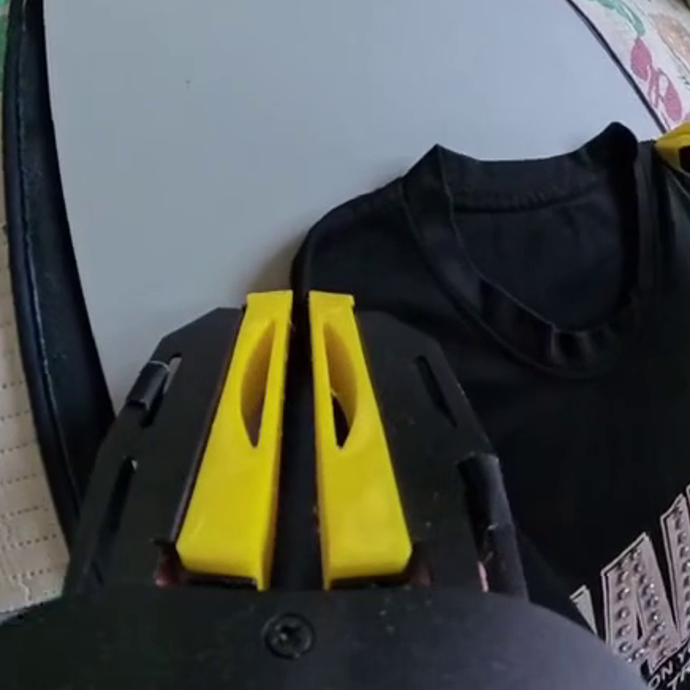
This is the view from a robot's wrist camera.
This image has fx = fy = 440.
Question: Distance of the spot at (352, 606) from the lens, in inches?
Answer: 2.2 in

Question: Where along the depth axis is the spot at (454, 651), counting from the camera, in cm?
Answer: 5.0 cm

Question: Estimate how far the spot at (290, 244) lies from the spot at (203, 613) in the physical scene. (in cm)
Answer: 12.5 cm

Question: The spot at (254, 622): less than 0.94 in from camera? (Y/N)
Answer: N

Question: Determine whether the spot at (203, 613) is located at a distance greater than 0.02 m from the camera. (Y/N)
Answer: Y

